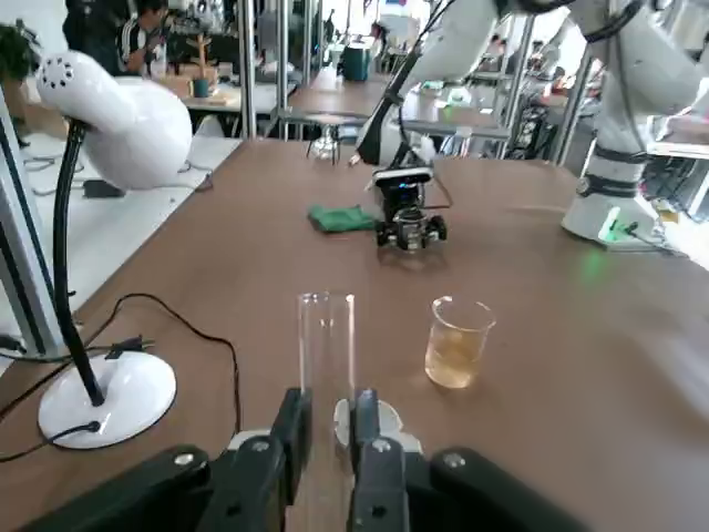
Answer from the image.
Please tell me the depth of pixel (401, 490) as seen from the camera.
roughly 86 mm
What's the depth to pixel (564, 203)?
roughly 1218 mm
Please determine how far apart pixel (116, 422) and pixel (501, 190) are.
roughly 1160 mm
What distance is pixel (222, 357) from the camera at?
roughly 570 mm
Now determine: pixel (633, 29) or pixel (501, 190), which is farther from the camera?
pixel (501, 190)
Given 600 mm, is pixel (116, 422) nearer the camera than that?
yes
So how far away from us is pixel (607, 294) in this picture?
roughly 790 mm
